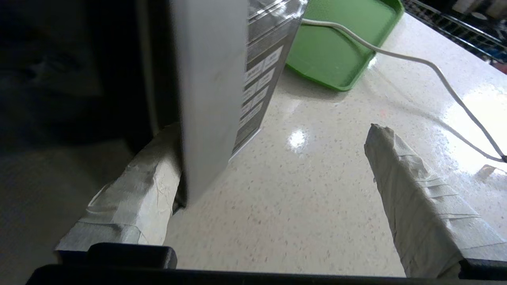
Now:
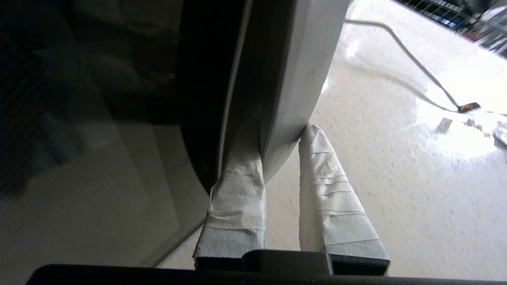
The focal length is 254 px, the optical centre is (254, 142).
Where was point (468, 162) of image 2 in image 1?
out of view
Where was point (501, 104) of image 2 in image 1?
out of view
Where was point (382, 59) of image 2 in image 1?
[422, 95]
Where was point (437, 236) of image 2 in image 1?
out of view
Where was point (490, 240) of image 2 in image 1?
out of view
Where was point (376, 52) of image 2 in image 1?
[416, 88]
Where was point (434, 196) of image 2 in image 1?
hidden
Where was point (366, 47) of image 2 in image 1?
[406, 81]
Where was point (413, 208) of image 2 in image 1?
hidden
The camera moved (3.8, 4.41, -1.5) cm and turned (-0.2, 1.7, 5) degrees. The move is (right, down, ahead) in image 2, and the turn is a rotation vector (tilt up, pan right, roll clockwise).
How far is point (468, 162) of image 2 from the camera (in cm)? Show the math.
Match in image 1: out of view, so can't triangulate
Estimated depth ≈ 36.2 cm
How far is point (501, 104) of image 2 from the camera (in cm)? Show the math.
Match in image 1: out of view, so can't triangulate
Estimated depth ≈ 44.6 cm
